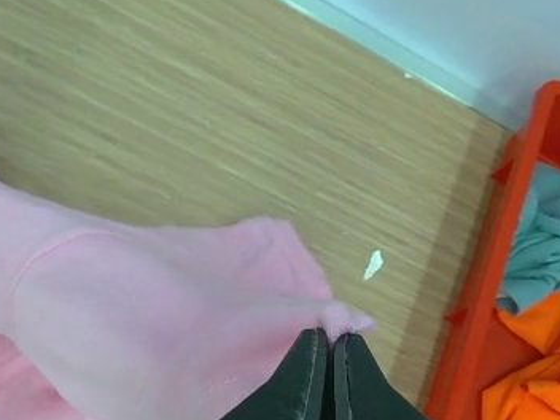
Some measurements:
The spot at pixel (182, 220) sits 19 inches from the camera.
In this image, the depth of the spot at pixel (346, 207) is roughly 20 inches.
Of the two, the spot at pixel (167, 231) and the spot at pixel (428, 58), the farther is the spot at pixel (428, 58).
